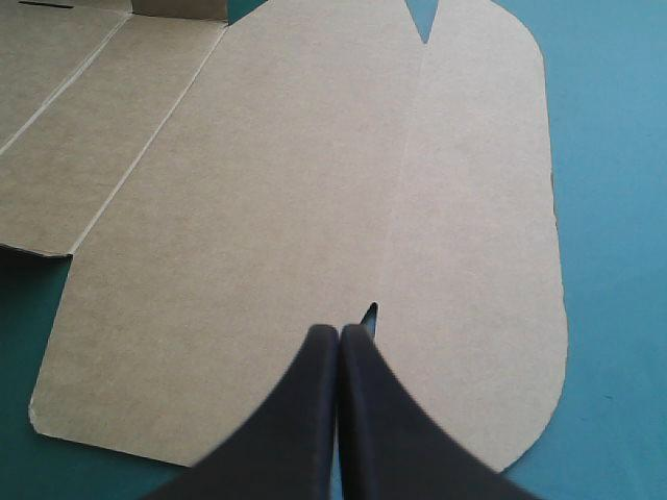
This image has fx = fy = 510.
### Tell me the distance from the viewpoint to pixel [95, 415]. Report lengths in inches. No need to be exact. Just the number.
10

### How far does pixel [411, 175] lie from the point of view of this shot (inches)? No need to be exact. Just the number.
14

### Is pixel [168, 221] nearer to the camera than pixel [402, 29], or the other way round?
pixel [168, 221]

### depth of pixel [439, 341]
Report lengths in inches. No need to be exact. Just the number.
11

### From this vantage point, how far off is pixel [303, 250] (inches)? No need to be exact. Just the number.
12

### Pixel [564, 308] is how far from the camera (inches)? No need to be exact. Just the number.
11

